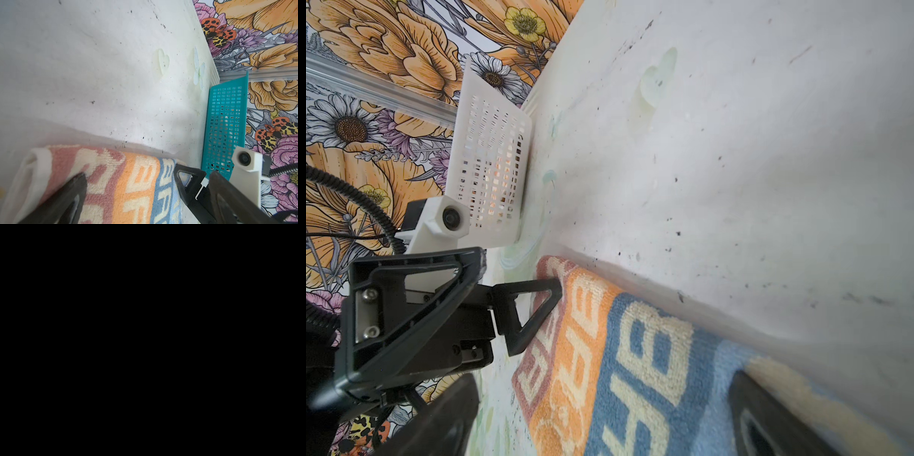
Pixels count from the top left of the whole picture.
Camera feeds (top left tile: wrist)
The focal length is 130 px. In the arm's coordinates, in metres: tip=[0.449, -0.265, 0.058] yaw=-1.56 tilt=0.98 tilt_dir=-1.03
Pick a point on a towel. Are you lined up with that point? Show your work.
Towel: at (121, 184)
Spot straight below the gripper: (121, 168)
Offset right in the image ≈ 0.001 m
Offset up in the image ≈ -0.014 m
Image right, in the arm's axes = (cos(yaw), sin(yaw)) = (cos(-1.56), sin(-1.56)) = (0.011, -1.000)
Image up, in the arm's axes = (-sin(yaw), cos(yaw)) = (1.000, 0.011)
Move = offset right × image right + offset up × image up = 0.001 × (0.011, -1.000) + (-0.014) × (1.000, 0.011) = (-0.014, -0.001) m
Goal = tip + move = (0.449, -0.265) + (-0.014, -0.001) = (0.435, -0.266) m
Length of the move = √((-0.014)² + (-0.001)²) = 0.014 m
Lined up (within 0.02 m)? 0.014 < 0.02, so yes
